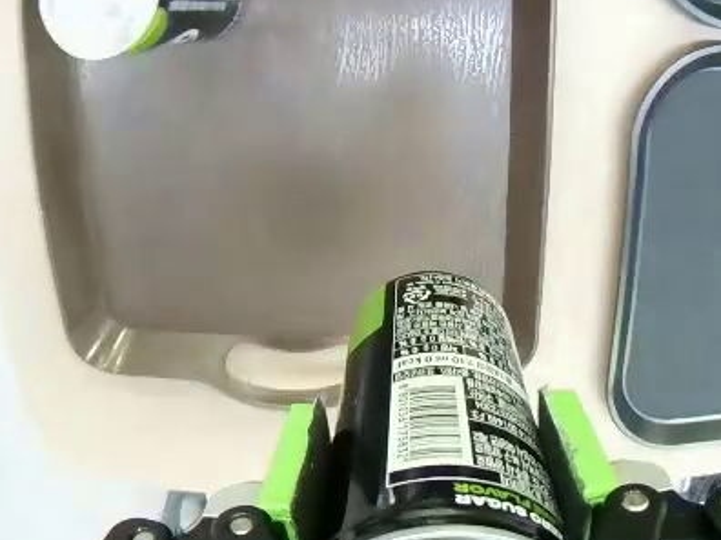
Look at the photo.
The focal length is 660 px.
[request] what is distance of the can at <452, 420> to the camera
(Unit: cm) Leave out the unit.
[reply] 11.4
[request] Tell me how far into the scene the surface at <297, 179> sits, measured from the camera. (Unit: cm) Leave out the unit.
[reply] 36.0
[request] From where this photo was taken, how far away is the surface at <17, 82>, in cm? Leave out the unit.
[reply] 35.0
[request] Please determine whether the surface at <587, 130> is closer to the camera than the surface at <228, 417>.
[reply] Yes.
